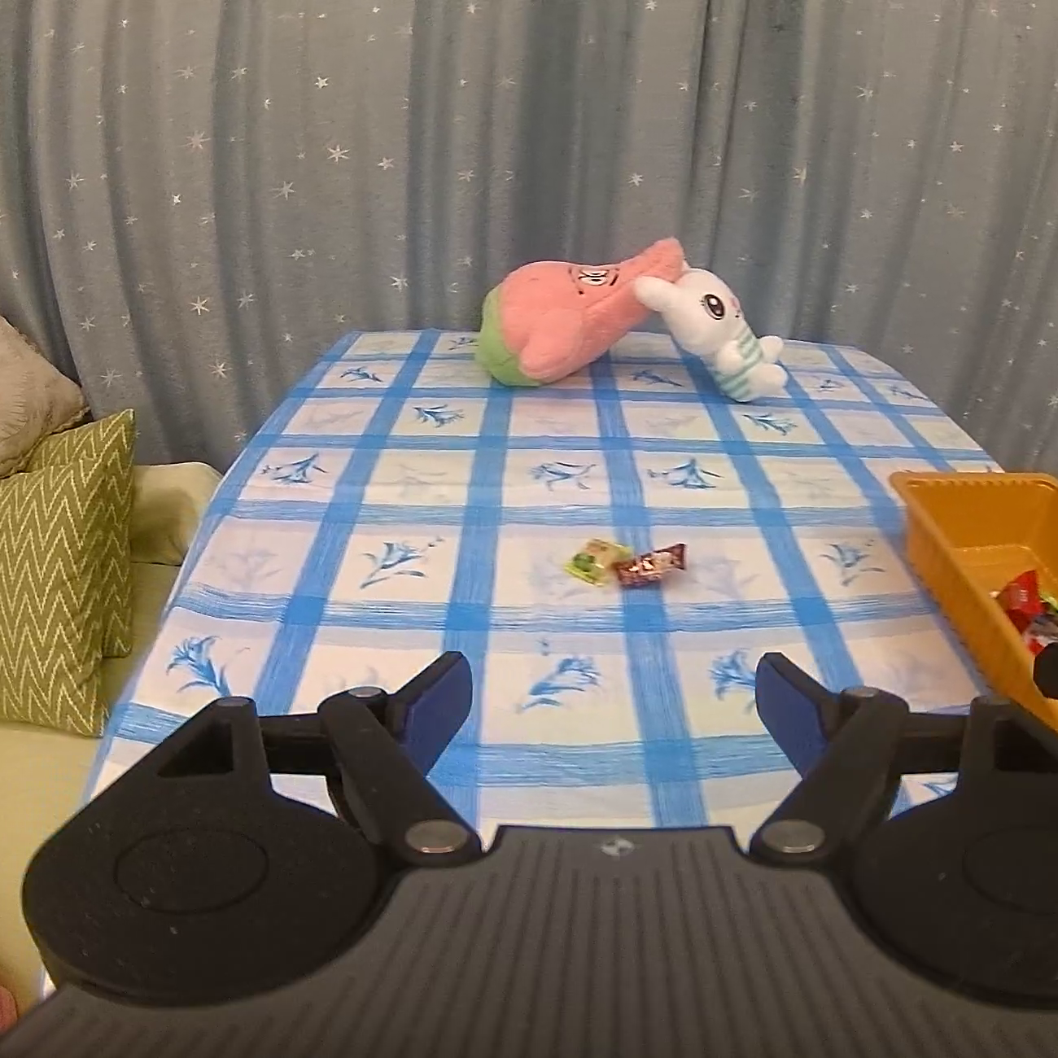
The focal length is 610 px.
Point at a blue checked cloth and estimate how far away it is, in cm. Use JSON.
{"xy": [469, 489], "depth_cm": 48.4}
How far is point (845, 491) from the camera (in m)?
0.524
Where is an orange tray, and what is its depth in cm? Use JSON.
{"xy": [1031, 513], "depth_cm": 46.6}
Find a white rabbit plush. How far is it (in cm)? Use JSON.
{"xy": [718, 330], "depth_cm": 59.0}
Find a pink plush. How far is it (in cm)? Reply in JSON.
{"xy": [567, 322], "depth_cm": 58.0}
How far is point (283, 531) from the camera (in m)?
0.419
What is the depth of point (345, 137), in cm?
63.7
